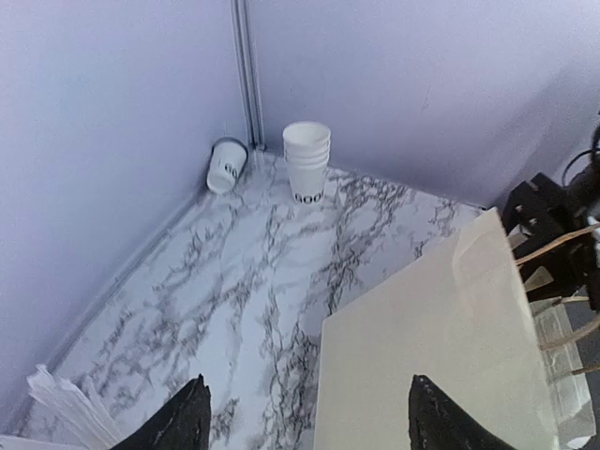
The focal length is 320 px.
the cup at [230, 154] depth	70.2cm
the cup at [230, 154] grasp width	7.4cm
